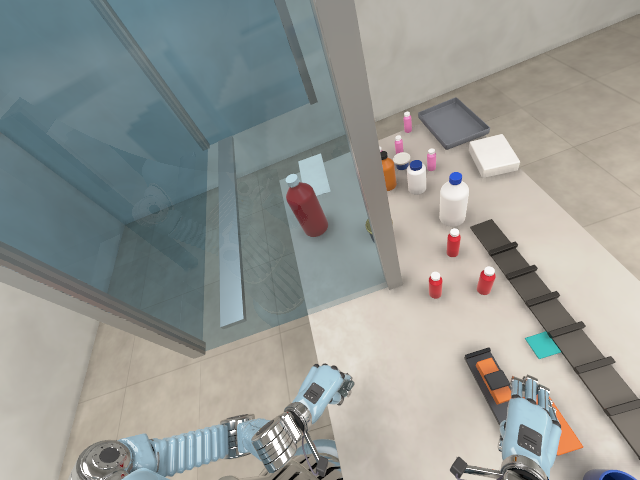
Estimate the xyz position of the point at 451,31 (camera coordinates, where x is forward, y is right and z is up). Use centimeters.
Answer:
(250.7, 110.8, 175.7)

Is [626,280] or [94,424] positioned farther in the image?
[94,424]

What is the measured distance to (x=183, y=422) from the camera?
185.6cm

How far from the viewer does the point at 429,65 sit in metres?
2.685

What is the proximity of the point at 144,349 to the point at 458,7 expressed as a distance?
3636 millimetres

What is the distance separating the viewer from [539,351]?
80.9 centimetres

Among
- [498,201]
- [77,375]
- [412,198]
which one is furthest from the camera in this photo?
[77,375]

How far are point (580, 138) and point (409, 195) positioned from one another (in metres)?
1.865

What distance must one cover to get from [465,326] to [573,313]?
0.942ft

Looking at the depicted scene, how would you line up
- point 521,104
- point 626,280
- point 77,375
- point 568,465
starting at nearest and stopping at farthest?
1. point 568,465
2. point 626,280
3. point 77,375
4. point 521,104

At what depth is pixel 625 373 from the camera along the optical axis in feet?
2.422

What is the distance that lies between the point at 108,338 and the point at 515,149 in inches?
140.25

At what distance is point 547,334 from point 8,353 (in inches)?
111.64

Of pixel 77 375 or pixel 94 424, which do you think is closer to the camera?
pixel 94 424

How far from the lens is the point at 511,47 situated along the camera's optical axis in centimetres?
272.6

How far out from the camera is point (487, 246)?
1.015m

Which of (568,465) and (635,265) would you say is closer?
(568,465)

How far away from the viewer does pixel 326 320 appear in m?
1.048

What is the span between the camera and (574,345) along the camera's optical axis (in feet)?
2.592

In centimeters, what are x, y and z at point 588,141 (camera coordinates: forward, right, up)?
(213.9, 193.0, 70.8)

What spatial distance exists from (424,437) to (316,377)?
359 mm

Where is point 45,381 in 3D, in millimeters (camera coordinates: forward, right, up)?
(2013, -1858, -958)

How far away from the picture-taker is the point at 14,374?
1866 millimetres
